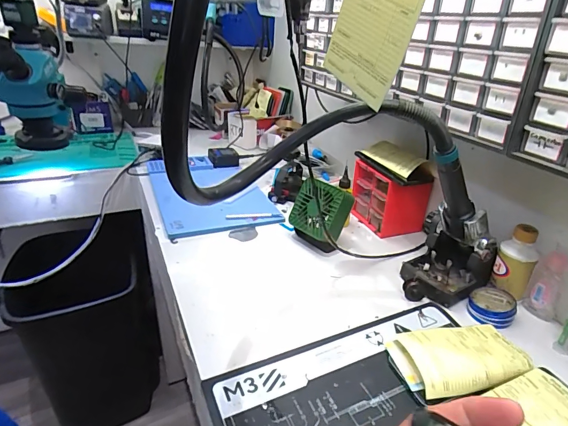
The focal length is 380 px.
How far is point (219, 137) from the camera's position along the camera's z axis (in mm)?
1164

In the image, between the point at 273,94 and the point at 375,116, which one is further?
the point at 273,94

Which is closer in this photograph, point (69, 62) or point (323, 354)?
point (323, 354)

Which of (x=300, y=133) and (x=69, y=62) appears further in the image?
(x=69, y=62)

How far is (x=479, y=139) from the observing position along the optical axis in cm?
45.3

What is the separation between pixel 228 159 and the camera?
948mm

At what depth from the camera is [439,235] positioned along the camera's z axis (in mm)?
583

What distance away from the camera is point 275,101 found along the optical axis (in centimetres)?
108.6

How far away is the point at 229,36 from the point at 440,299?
947mm

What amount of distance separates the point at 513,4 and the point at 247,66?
911 millimetres

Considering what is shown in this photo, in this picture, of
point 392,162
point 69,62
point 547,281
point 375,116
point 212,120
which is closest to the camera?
point 547,281

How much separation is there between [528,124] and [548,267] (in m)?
0.23

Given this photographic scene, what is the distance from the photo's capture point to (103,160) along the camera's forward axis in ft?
3.22

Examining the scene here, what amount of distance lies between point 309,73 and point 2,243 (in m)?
1.13

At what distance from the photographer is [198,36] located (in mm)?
237

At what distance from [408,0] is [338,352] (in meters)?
0.38

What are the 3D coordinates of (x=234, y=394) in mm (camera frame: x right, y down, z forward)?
(-50, 189, 404)

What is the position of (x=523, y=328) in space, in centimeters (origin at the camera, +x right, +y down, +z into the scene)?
(32.9, 15.9, 49.4)

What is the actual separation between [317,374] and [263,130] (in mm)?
792

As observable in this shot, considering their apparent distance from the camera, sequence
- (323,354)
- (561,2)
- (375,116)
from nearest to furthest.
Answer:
(561,2) < (323,354) < (375,116)

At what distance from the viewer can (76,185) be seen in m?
0.92

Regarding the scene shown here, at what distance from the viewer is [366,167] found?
0.72 metres

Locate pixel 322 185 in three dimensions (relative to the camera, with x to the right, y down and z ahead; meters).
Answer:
(0.066, -0.047, 0.646)
